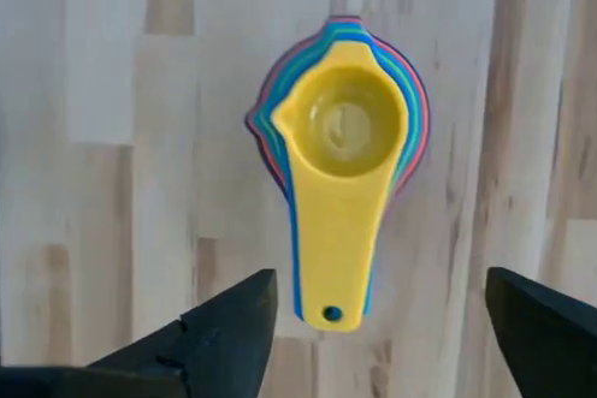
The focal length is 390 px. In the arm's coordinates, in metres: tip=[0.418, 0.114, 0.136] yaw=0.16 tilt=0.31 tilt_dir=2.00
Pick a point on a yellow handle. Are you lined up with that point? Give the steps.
Yellow handle: at (332, 271)
Where the gripper would land: (383, 232)
Offset right in the picture ≈ -0.024 m
Offset up in the picture ≈ -0.012 m
Picture right, in the arm's axes = (cos(yaw), sin(yaw)) = (cos(0.16), sin(0.16)) = (0.987, 0.159)
Picture up, in the arm's axes = (-sin(yaw), cos(yaw)) = (-0.159, 0.987)
Move = offset right · picture right + offset up · picture up = -0.024 · (0.987, 0.159) + (-0.012) · (-0.159, 0.987) = (-0.022, -0.016) m
Goal = tip + move = (0.418, 0.114) + (-0.022, -0.016) = (0.396, 0.098) m
Length of the move = √((-0.022)² + (-0.016)²) = 0.027 m
Lined up (within 0.02 m)? 0.027 ≥ 0.02, so no
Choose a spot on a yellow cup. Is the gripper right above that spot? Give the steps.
Yellow cup: at (341, 120)
Where the gripper would land: (383, 232)
Offset right in the picture ≈ -0.020 m
Offset up in the picture ≈ 0.058 m
Picture right, in the arm's axes = (cos(yaw), sin(yaw)) = (cos(0.16), sin(0.16)) = (0.987, 0.159)
Picture up, in the arm's axes = (-sin(yaw), cos(yaw)) = (-0.159, 0.987)
Move = offset right · picture right + offset up · picture up = -0.020 · (0.987, 0.159) + 0.058 · (-0.159, 0.987) = (-0.029, 0.054) m
Goal = tip + move = (0.418, 0.114) + (-0.029, 0.054) = (0.389, 0.168) m
Length of the move = √((-0.029)² + 0.054²) = 0.061 m
Lined up (within 0.02 m)? 0.061 ≥ 0.02, so no
